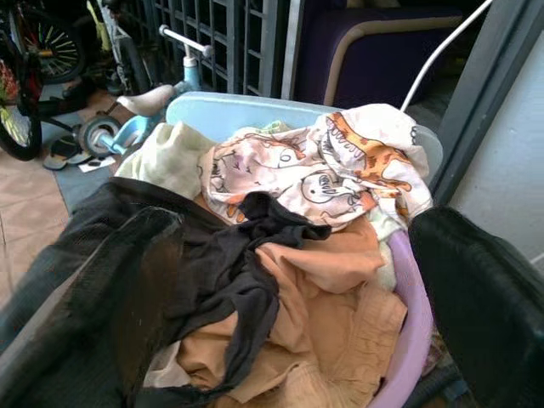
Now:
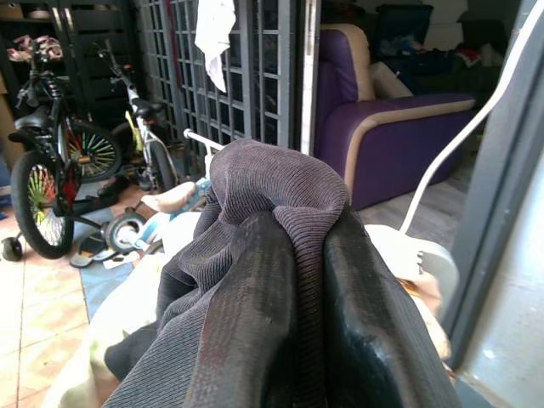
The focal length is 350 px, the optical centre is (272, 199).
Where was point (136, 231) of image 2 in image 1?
[111, 135]
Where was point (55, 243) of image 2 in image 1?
[23, 144]
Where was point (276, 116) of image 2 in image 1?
[261, 15]
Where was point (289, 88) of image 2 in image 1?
out of view
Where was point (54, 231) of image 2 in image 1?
[21, 132]
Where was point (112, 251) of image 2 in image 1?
[87, 155]
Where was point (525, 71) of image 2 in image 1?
out of view
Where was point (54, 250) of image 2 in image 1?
[23, 151]
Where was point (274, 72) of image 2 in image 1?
out of view
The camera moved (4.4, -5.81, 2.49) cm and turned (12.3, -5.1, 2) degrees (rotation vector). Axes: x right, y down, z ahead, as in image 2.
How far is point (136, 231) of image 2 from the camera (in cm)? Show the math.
In image 1: (111, 135)
Lens distortion: small
Without the rotation = (111, 135) rotated by (-12.3, 5.1, -2) degrees = (149, 217)
Shift in y = 217 - 231 = -14 px
Pixels from centre = 217 - 199 = 18 px
Depth = (focal length × move down - pixels from centre × move ahead) / shift = (350 × (-5.81) - 18 × 2.49) / (-14) = (-2033.5 - 44.82) / (-14) = -2078.32 / (-14) = 148.5 cm
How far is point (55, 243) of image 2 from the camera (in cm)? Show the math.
In image 1: (23, 144)
Lens distortion: small
Without the rotation = (23, 144) rotated by (-12.3, 5.1, -2) degrees = (69, 228)
Shift in y = 228 - 243 = -15 px
Pixels from centre = 228 - 199 = 29 px
Depth = (focal length × move down - pixels from centre × move ahead) / shift = (350 × (-5.81) - 29 × 2.49) / (-15) = (-2033.5 - 72.21) / (-15) = -2105.71 / (-15) = 140.4 cm
